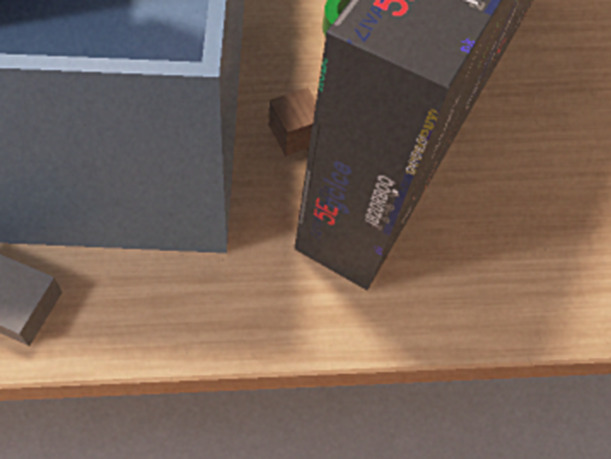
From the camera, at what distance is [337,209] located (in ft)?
1.187

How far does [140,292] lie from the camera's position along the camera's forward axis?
16.12 inches

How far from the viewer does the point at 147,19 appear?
19.90 inches

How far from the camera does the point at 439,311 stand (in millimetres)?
420

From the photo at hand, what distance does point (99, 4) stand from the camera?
1.671 feet

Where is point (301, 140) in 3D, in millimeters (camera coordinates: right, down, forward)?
(-3, -59, 454)

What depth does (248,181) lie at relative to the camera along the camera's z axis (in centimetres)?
45.0

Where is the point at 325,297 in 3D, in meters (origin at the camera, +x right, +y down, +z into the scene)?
(0.011, 0.040, 0.418)

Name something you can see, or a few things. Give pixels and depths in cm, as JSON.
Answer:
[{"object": "cube", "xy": [292, 120], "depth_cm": 44.1}]

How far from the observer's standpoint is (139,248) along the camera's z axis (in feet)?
1.379

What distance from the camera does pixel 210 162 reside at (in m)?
0.333
